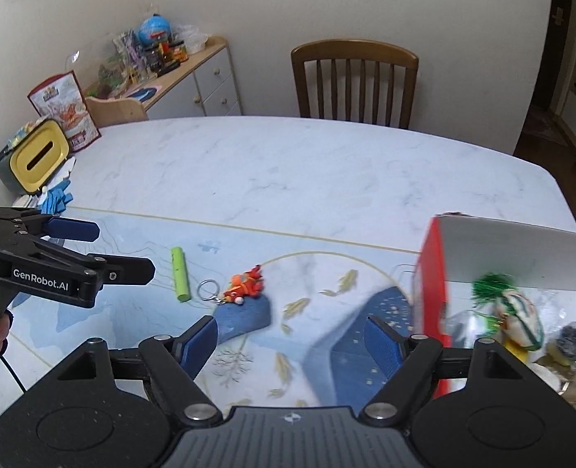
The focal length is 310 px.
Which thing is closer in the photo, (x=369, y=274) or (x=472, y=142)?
(x=369, y=274)

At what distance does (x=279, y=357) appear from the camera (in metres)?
0.31

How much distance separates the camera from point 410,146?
1.692ft

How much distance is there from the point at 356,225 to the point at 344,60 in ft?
2.80

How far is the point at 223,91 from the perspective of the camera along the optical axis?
3.730ft

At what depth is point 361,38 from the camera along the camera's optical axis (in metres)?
0.97

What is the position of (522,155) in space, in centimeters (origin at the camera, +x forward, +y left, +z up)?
(162.7, -161.3, 56.4)

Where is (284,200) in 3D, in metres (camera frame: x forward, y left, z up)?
(0.458, 0.005, 0.050)

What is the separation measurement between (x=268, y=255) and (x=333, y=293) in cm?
9.9

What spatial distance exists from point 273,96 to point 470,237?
117.6cm

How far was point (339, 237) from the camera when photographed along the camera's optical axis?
1.320 feet

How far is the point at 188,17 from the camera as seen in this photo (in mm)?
1008

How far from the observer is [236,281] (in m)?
0.36

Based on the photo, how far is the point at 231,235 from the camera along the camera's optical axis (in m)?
0.42

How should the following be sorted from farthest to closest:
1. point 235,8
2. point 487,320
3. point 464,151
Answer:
1. point 235,8
2. point 464,151
3. point 487,320

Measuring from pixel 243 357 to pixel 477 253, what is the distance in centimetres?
27.9

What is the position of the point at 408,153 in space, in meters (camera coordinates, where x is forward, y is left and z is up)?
(0.504, -0.212, 0.144)

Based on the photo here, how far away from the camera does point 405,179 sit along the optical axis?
461mm

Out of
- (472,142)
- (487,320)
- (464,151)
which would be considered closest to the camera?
(487,320)

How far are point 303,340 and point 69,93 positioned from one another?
79.4 cm

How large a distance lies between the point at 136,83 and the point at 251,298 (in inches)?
37.33

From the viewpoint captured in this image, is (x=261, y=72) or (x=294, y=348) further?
(x=261, y=72)

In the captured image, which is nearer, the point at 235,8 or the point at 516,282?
the point at 516,282
